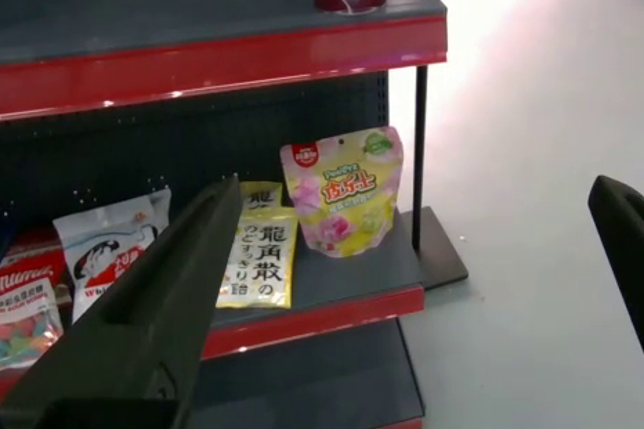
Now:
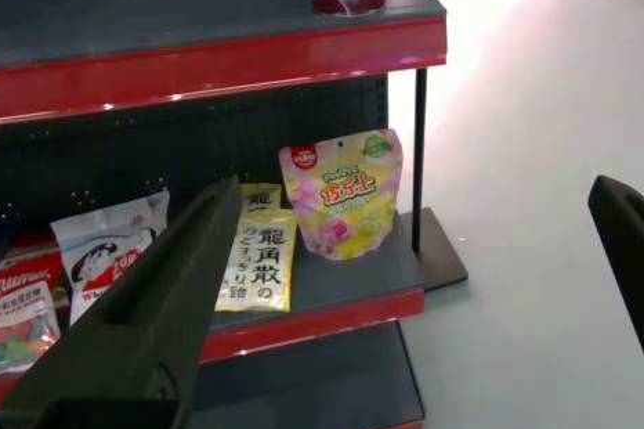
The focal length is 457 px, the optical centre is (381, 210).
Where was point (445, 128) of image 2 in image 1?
[445, 126]
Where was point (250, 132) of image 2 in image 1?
[251, 130]
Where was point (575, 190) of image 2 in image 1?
[576, 189]
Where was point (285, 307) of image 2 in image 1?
[286, 304]
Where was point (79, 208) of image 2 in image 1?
[81, 205]
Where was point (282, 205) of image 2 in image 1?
[283, 203]
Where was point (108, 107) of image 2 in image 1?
[108, 104]
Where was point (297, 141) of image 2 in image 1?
[298, 139]
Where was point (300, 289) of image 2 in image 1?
[301, 286]
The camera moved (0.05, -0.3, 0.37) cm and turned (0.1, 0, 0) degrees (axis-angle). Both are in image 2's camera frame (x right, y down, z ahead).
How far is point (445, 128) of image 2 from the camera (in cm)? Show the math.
In image 1: (445, 126)
Lens distortion: small
Without the rotation = (445, 126) rotated by (-0.1, 0, 0) degrees = (445, 127)
Parallax in y = 127 − 128 = -1 px, too small to triangulate
Depth by eye ≈ 183.1 cm
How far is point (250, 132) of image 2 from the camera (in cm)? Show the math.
In image 1: (251, 130)
Lens distortion: small
Without the rotation = (251, 130) rotated by (-0.1, 0, 0) degrees = (251, 131)
Parallax in x = 251 − 250 = 1 px, too small to triangulate
Depth by eye ≈ 78.5 cm
